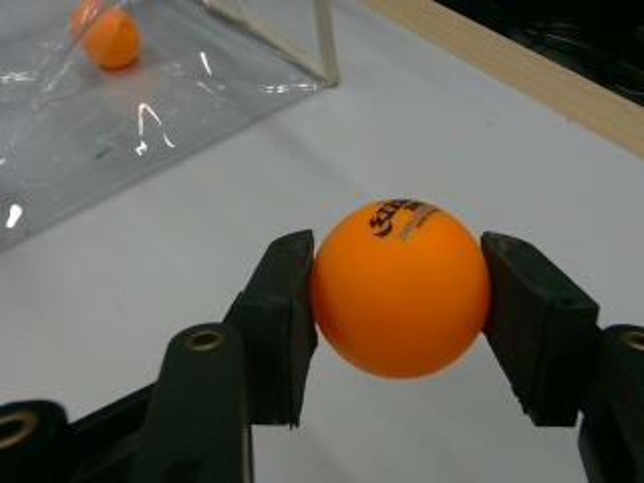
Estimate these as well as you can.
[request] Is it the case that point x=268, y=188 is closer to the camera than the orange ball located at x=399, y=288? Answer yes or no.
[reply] No.
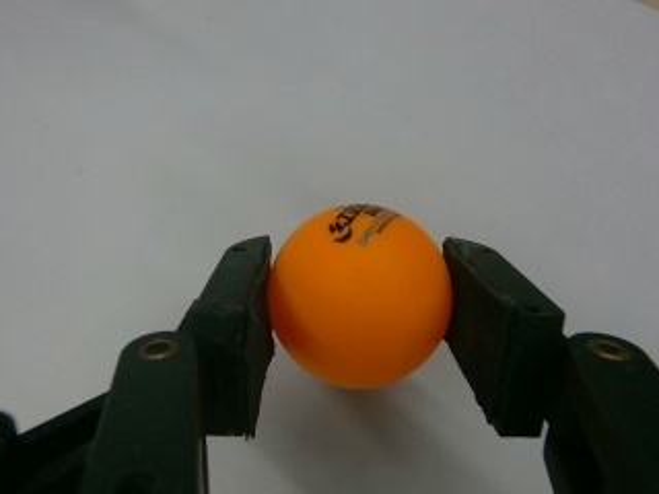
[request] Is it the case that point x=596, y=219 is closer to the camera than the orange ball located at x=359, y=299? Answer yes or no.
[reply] No.
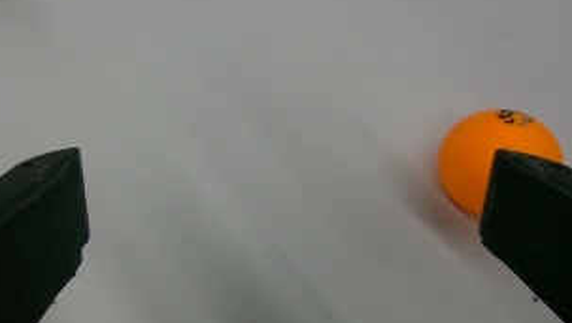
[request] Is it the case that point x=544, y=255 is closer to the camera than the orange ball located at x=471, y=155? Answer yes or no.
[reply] Yes.
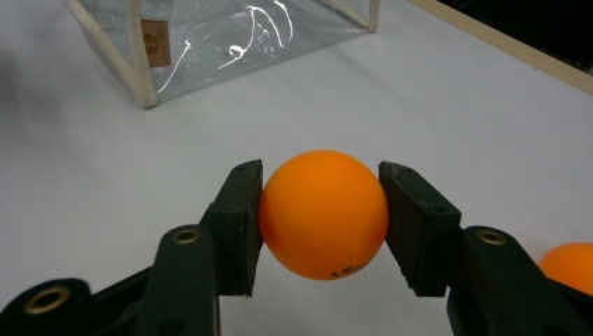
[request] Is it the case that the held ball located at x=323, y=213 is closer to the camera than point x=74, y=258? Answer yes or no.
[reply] Yes.
